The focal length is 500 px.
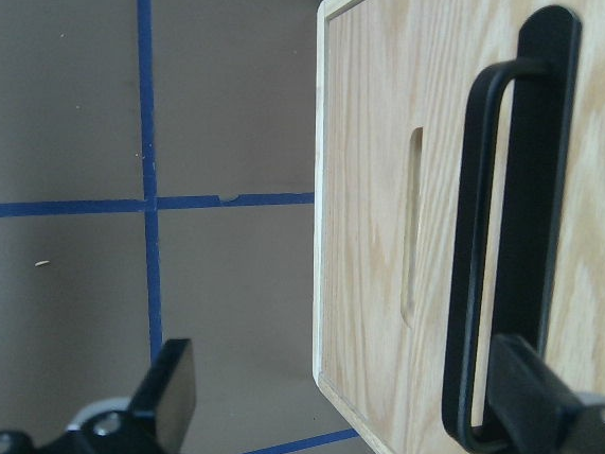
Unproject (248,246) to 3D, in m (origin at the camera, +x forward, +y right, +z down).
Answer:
(0.423, -0.046, 0.017)

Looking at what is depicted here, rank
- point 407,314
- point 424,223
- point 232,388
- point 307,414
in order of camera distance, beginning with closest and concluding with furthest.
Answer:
1. point 424,223
2. point 407,314
3. point 232,388
4. point 307,414

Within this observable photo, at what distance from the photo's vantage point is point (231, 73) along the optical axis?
0.397 metres

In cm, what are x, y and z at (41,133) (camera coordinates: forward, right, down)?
(35.7, -18.7, -6.7)

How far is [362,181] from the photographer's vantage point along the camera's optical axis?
1.163 feet

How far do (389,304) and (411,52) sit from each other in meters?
0.158

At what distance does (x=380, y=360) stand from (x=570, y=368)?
6.26 inches

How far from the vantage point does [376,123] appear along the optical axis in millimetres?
333

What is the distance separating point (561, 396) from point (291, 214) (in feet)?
1.089

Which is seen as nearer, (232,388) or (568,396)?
(568,396)

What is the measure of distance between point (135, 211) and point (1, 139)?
0.102 meters

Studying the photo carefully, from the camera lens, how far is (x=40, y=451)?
100mm

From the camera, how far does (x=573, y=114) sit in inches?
7.51

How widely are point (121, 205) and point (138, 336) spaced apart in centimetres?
10.8

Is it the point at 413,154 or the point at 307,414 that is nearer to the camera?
the point at 413,154

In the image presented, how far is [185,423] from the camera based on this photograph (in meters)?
0.134

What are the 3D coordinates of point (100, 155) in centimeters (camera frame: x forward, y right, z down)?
(37.2, -15.2, -5.4)

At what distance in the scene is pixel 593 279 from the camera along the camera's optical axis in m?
0.186

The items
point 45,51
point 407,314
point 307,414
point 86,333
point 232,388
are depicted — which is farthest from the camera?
point 307,414

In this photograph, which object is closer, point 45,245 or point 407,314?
point 407,314

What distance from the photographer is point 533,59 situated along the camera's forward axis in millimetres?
198

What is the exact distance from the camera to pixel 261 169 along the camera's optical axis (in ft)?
1.365

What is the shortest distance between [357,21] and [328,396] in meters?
0.301
